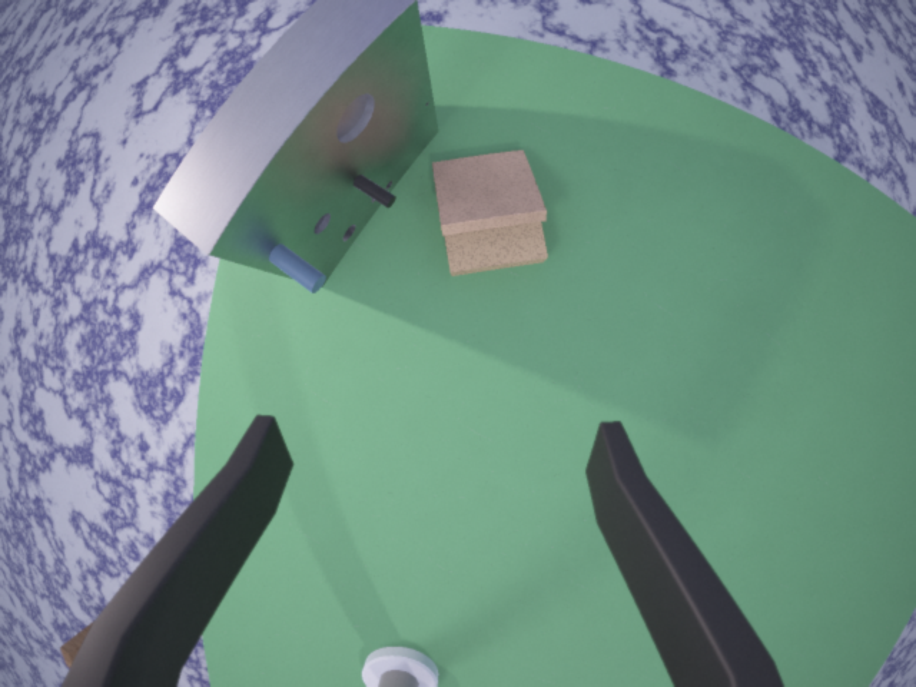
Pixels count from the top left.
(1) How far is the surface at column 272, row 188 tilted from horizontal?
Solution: 90 deg.
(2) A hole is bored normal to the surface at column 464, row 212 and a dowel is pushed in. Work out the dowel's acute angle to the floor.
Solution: 61 deg.
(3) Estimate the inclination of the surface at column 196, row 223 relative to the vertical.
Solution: 90 deg.
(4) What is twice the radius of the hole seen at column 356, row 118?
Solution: 4 cm.
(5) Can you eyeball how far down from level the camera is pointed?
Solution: 88 deg.
